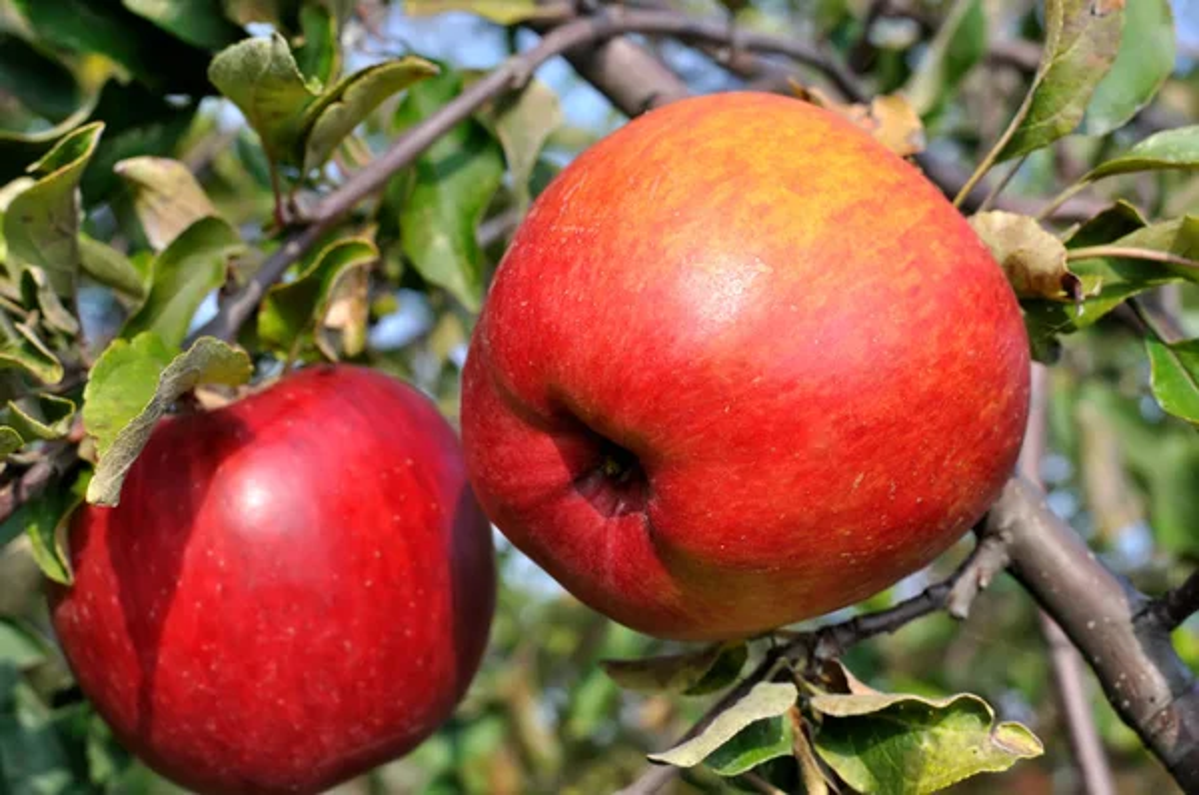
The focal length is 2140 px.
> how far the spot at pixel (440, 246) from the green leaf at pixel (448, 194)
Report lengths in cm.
1.1 cm
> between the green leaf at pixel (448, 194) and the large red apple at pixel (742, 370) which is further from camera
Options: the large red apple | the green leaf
the green leaf
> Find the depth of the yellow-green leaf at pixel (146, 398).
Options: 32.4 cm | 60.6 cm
32.4 cm
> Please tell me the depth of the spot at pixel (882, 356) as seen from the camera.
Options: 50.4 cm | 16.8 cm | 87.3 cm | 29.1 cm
29.1 cm
